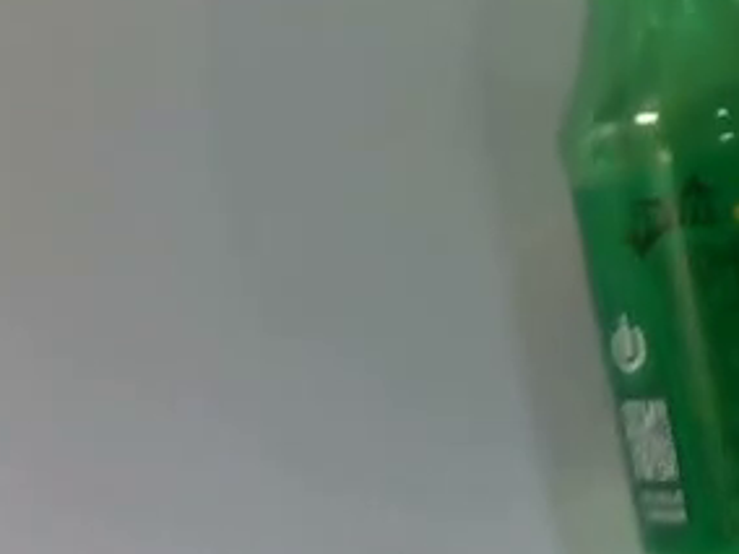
does the camera sit more than 200 millimeters from point (529, 323)
Answer: yep
Camera-to-point (454, 211) range? Reply in plain English.
Answer: The range from the camera to point (454, 211) is 289 millimeters.
Point (696, 237) vs point (35, 162): is the first one nearer the camera?
Answer: yep
Please tell me the depth of point (368, 495) as seen from the camera. Reply in plain English.
Answer: The distance between the lens and point (368, 495) is 286 millimeters.
